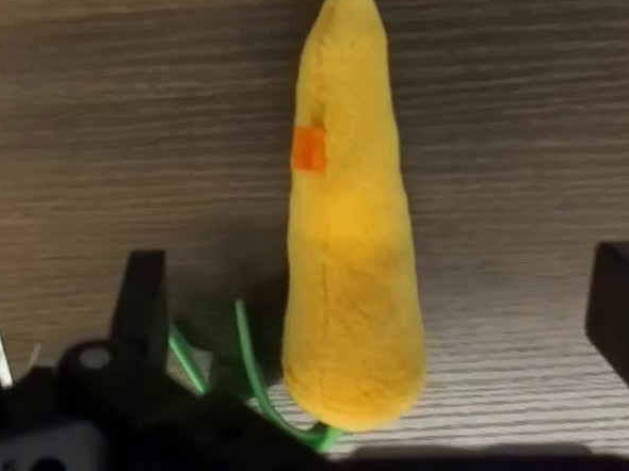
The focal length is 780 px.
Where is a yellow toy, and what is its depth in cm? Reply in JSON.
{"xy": [354, 244], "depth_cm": 17.1}
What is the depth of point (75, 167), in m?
0.22
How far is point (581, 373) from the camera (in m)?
0.24
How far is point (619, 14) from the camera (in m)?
0.19
